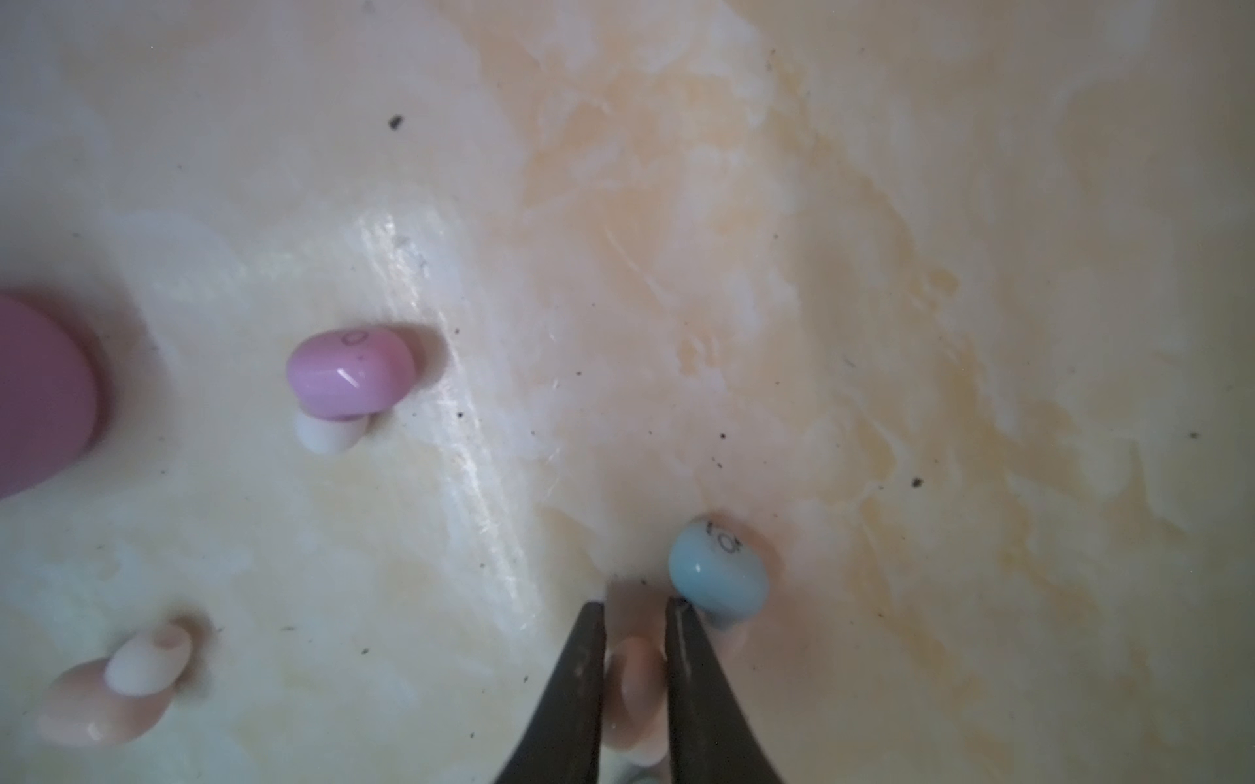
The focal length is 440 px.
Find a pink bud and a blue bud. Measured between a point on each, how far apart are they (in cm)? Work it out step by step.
Pink bud: at (635, 679), depth ≈ 9.0 cm
Blue bud: at (719, 566), depth ≈ 9.0 cm
Offset in the image plane ≈ 2.8 cm
Depth offset = 9.0 − 9.0 = 0.0 cm
Total distance = √(offset in the image plane² + depth offset²) = √(2.8² + 0.0²) = 2.8 cm
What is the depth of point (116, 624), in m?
0.102
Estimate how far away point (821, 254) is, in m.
0.090
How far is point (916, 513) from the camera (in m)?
0.100
